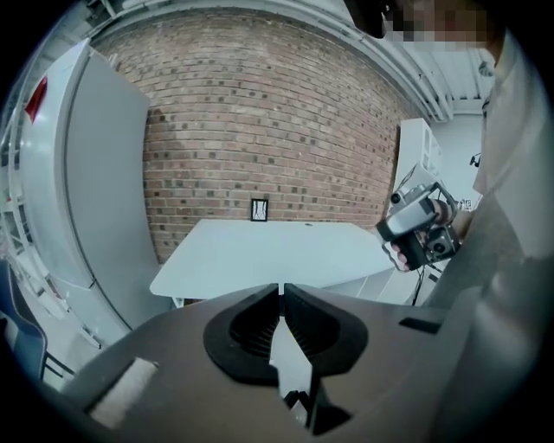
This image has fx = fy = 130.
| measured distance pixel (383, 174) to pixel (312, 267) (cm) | 135.4 |
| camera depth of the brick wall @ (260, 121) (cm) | 70.0 |
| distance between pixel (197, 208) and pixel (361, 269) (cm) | 96.3 |
